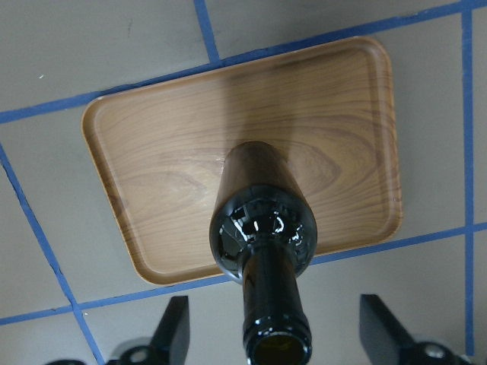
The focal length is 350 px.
Query: If I want the fingers aimed exactly at the bottle seen at (262, 226), how do I shift them without going forward?
Result: Move the gripper 0.3 centimeters left and 2.6 centimeters up.
Query: How far left or right of the fingertips is the tray seen at (318, 103)?
Result: Probably 6.0 centimeters right.
Query: How far in front of the tool tip does the tray seen at (318, 103) sit along the tool axis, ignoring sideways offset?
Result: 21.2 centimeters or so.
Query: How far is the bottle seen at (262, 226) beyond where the jaws currently end, along the gripper axis?
Result: That'd be 5.3 centimeters.
